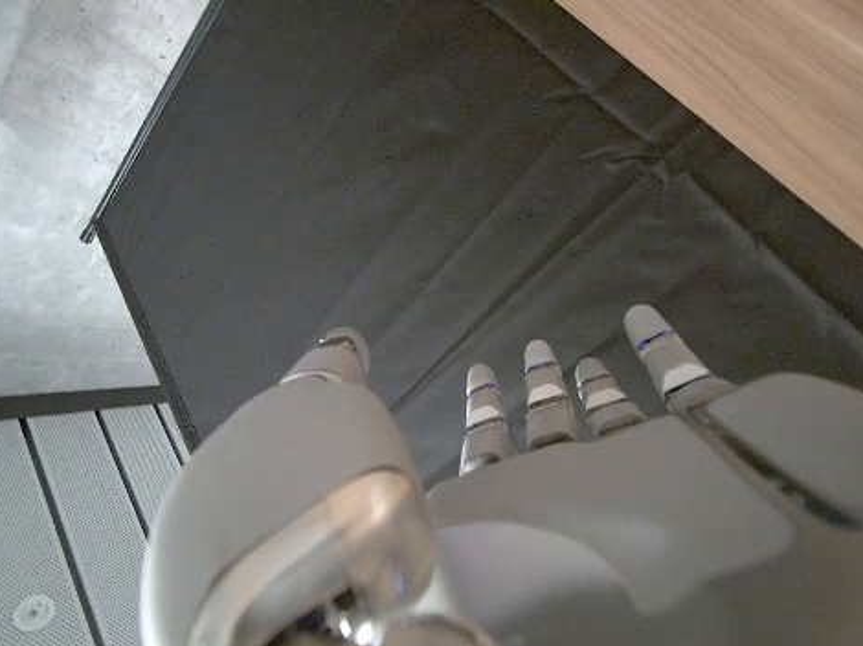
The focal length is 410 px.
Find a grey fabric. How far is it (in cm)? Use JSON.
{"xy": [423, 177], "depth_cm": 54.8}
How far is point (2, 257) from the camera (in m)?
0.956
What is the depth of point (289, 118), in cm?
66.1
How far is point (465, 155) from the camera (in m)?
0.525
